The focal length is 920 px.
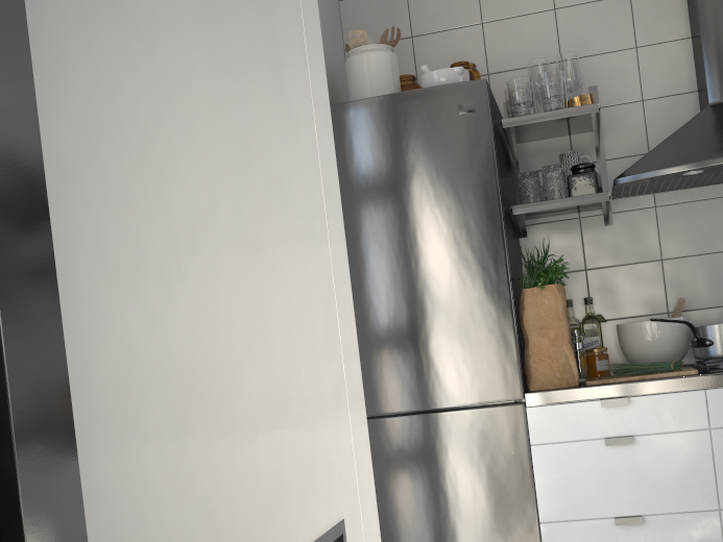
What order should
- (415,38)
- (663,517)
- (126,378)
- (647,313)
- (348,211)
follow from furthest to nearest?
(415,38), (647,313), (348,211), (663,517), (126,378)

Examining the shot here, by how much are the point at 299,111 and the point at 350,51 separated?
6.95 feet

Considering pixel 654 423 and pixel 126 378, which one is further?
pixel 654 423

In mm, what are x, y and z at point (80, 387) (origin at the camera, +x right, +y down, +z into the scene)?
(-161, 67, 531)

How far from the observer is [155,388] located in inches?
24.4

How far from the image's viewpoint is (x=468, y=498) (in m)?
2.76

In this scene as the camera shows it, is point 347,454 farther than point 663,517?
No

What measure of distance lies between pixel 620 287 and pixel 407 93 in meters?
1.10

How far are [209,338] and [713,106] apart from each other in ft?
9.11

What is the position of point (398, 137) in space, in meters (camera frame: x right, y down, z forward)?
(0.11, -0.41, 2.88)

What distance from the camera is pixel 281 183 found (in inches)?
37.4

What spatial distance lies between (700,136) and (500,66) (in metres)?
0.83

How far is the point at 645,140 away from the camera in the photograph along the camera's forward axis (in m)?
3.36

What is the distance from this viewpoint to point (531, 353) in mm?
2852

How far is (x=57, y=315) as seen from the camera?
0.50 meters

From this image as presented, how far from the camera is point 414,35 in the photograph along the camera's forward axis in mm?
3595

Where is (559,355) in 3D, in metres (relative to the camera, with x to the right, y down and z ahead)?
(0.61, 0.26, 2.83)

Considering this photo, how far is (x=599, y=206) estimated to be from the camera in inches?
130

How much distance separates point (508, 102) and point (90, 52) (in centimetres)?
273

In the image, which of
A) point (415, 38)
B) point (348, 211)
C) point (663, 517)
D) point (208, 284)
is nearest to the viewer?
point (208, 284)

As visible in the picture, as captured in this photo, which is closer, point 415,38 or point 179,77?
point 179,77

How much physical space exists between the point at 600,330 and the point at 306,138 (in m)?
2.37

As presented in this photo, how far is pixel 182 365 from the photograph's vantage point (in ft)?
2.18
